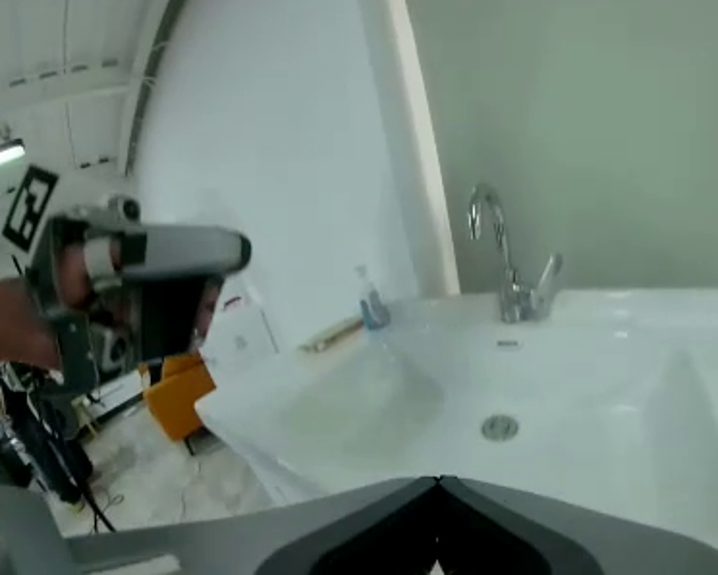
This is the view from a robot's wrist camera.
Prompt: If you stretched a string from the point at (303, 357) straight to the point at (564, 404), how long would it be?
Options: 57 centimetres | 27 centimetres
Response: 57 centimetres

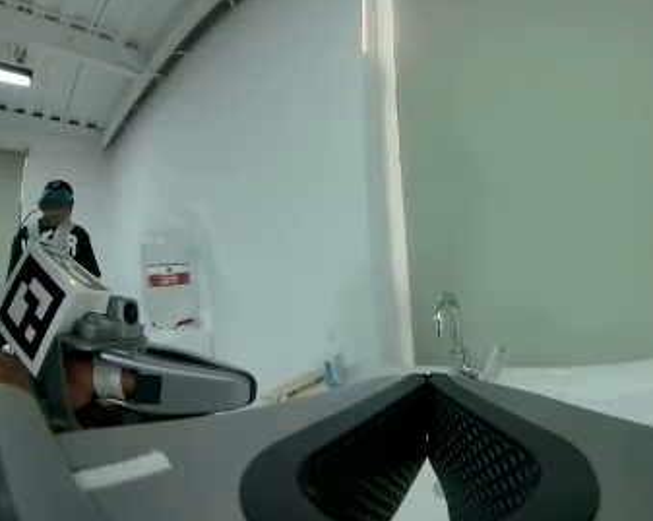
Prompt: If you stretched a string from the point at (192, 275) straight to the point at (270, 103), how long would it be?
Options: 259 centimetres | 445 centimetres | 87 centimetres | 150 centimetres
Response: 87 centimetres

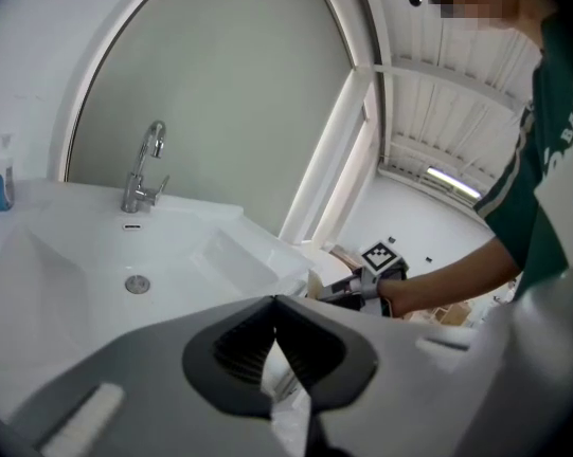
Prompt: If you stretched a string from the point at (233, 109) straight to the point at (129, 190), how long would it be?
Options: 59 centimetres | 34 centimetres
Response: 59 centimetres

